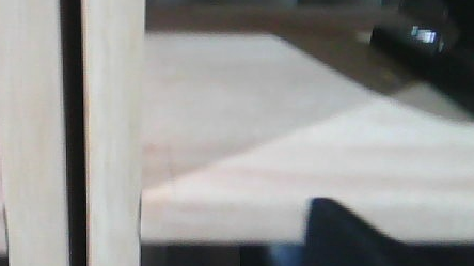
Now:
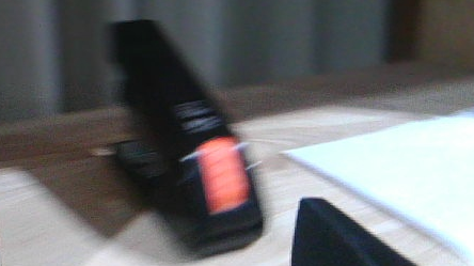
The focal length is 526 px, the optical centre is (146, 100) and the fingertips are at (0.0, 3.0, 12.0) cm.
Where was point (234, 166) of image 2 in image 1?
out of view
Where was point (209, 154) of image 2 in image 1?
out of view
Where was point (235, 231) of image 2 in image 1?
out of view
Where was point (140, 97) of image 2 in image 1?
out of view
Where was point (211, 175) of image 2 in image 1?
out of view
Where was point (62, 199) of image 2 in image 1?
[326, 62]
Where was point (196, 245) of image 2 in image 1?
out of view
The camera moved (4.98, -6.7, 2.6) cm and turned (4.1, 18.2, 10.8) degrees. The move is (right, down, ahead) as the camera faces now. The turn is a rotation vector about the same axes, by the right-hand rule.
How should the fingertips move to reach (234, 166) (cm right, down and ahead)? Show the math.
Same point in image 1: out of view, so can't triangulate
Depth by eye ≈ 23.9 cm
Right of the camera = (x - centre x) · depth / focal length = (234 - 146) · 23.9 / 526 = 4.0 cm
Down from the camera = (y - centre y) · depth / focal length = (166 - 100) · 23.9 / 526 = 3.0 cm
Offset = (right, down, depth) - fingertips = (4.0, 3.0, 23.9) - (0.0, 3.0, 12.0) = (4.0, 0.0, 11.9) cm
If I closed now, would that point be between the fingertips? no
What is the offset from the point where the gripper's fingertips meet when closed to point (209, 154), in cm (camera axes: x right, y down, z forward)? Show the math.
Same point in image 1: out of view, so can't triangulate
Depth by eye ≈ 24.0 cm
Right of the camera = (x - centre x) · depth / focal length = (209 - 146) · 24.0 / 526 = 2.9 cm
Down from the camera = (y - centre y) · depth / focal length = (154 - 100) · 24.0 / 526 = 2.5 cm
Offset = (right, down, depth) - fingertips = (2.9, 2.5, 24.0) - (0.0, 3.0, 12.0) = (2.9, -0.5, 12.0) cm
If I closed now, would that point be between the fingertips? no
